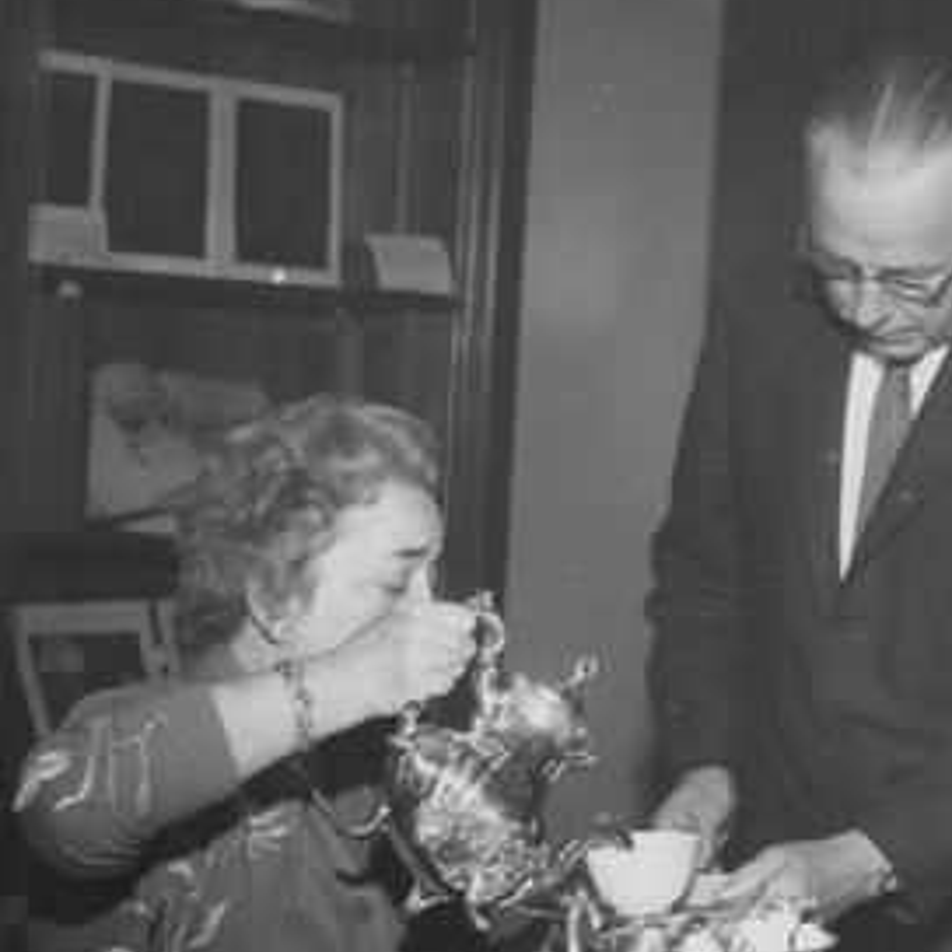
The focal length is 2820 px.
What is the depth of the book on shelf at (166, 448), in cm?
367.6
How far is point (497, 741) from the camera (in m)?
2.117
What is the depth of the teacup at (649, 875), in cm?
209.6
